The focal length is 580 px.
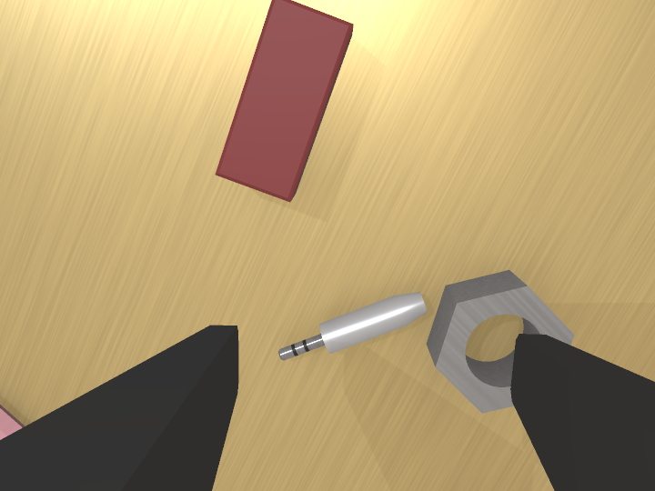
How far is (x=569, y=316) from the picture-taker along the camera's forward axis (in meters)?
0.168

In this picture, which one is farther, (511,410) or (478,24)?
(511,410)

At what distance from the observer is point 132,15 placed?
6.04 inches

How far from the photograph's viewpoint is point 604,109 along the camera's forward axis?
15.6 centimetres

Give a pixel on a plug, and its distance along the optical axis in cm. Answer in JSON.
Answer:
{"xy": [361, 325], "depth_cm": 16.1}

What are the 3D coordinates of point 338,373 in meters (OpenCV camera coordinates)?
(0.003, 0.038, 0.173)

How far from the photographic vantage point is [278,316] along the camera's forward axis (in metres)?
0.170

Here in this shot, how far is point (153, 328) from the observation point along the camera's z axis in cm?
17.1

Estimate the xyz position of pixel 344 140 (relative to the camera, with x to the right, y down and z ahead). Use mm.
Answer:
(5, -29, 159)

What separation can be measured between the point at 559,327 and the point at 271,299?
7.9 cm

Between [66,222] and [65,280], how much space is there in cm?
1.7

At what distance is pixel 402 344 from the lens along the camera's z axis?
0.171 meters

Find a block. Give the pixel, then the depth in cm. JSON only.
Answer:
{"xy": [284, 98], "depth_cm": 13.7}

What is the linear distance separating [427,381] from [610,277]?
0.198 ft

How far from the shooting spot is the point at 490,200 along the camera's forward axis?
162 mm

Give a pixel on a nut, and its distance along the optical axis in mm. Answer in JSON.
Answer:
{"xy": [470, 311], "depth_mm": 151}

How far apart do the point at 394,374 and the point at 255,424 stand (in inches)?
1.78

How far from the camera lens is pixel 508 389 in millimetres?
155
